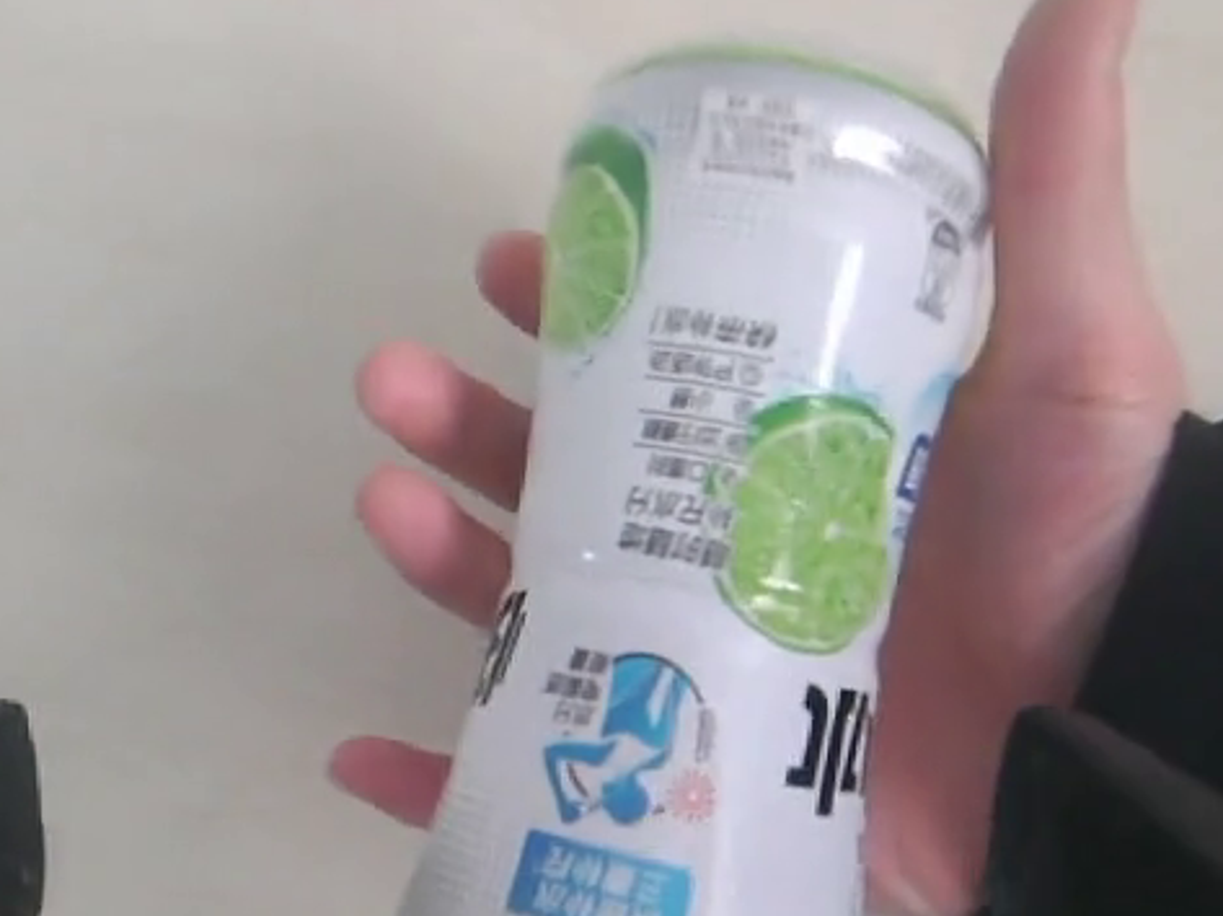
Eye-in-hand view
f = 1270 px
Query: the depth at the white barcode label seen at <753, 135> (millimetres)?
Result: The depth is 150 mm.
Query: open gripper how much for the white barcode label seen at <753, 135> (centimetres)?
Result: Just about 1.3 cm.
